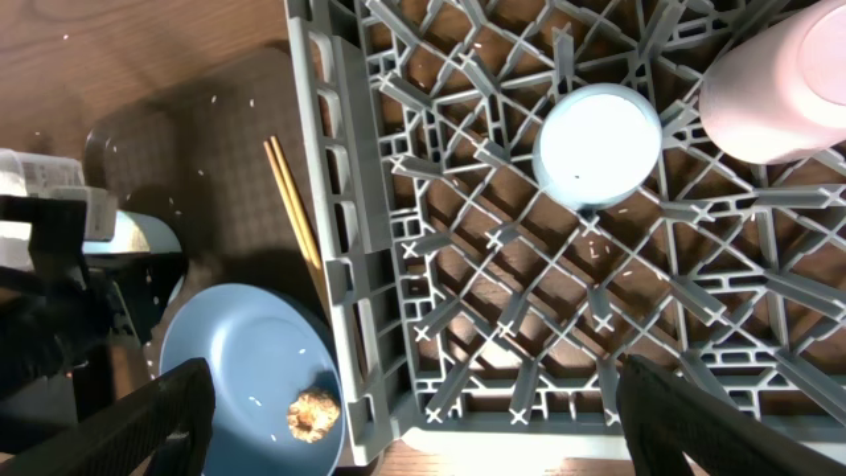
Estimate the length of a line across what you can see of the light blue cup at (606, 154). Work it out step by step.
True span ≈ 5.7 cm
Endpoints: (553, 108), (639, 184)
Span in the image = √((639 - 553)² + (184 - 108)²) = 115 px
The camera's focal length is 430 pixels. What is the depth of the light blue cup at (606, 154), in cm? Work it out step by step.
Depth = focal length · true span / span in the image = 430 · 5.7 / 115 = 21.3 cm
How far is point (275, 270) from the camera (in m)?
0.41
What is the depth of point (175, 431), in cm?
8.2
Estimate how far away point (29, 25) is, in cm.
50.9
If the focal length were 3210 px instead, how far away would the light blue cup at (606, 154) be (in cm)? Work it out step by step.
Depth = focal length · true span / span in the image = 3210 · 5.7 / 115 = 159.1 cm
